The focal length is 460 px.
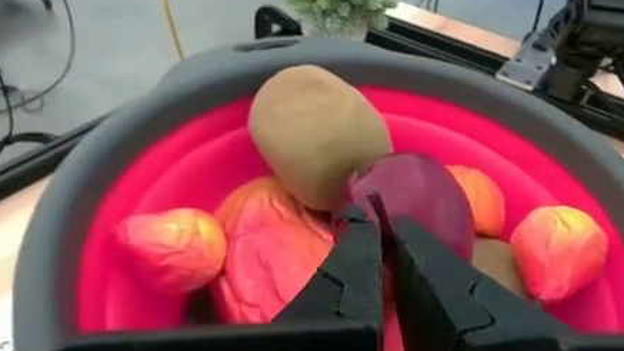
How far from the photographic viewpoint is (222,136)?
21.1cm

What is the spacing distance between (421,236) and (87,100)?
2.276 meters

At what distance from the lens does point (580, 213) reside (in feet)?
0.524

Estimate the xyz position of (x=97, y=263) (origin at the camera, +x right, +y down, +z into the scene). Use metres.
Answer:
(-0.068, 0.028, 0.153)

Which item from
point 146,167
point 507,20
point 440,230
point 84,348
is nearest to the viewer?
point 84,348

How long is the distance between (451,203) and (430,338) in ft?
0.223

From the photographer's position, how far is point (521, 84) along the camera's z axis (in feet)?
1.932

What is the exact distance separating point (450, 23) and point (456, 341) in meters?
0.793

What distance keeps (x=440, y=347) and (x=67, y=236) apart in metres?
0.118

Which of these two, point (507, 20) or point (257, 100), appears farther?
point (507, 20)

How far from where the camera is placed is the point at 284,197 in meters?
0.187

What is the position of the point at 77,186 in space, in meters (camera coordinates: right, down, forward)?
(-0.074, 0.003, 0.152)

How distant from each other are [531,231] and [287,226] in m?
0.089

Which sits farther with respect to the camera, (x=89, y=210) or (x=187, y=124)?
(x=187, y=124)

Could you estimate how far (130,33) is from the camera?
259.1 cm

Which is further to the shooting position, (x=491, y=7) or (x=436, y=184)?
(x=491, y=7)

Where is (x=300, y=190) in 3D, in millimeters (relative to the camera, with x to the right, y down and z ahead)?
(-4, 5, 169)

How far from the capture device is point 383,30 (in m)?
0.681

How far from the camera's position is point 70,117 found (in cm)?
199.7

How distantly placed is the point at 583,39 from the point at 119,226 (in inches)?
21.39

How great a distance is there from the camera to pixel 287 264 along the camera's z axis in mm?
162

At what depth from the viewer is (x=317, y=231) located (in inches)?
6.85

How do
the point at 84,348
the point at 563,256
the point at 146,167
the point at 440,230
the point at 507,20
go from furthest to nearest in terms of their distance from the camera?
the point at 507,20, the point at 146,167, the point at 563,256, the point at 440,230, the point at 84,348
